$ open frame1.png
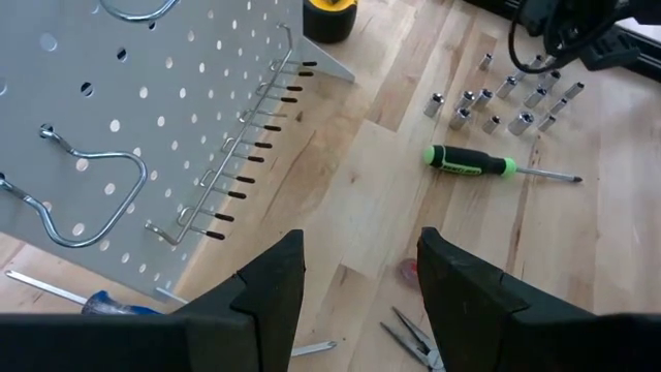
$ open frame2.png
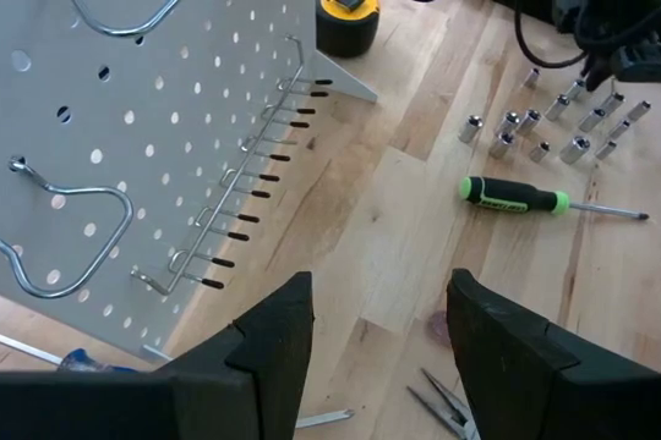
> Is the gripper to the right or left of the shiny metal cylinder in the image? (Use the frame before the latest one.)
Left.
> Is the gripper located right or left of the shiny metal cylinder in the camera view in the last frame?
Left.
